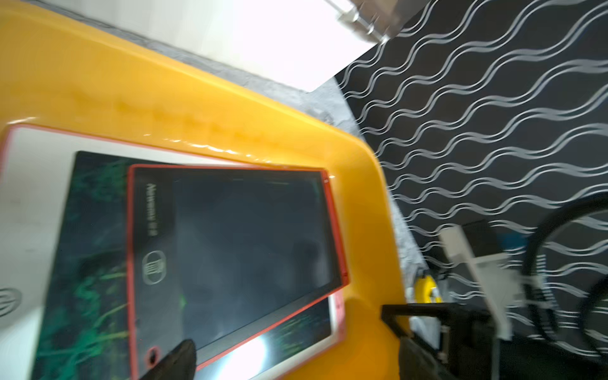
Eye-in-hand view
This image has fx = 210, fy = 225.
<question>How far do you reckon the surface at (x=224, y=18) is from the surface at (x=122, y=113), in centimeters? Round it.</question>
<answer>Approximately 12 cm</answer>
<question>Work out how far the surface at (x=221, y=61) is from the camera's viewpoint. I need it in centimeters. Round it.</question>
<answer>Approximately 24 cm</answer>
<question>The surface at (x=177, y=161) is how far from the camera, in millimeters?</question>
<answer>Approximately 173 mm</answer>
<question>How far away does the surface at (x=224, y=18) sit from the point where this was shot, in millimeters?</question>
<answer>Approximately 193 mm</answer>
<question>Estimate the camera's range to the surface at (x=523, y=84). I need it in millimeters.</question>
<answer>Approximately 292 mm</answer>
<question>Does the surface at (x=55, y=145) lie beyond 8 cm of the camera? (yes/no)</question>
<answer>Yes</answer>
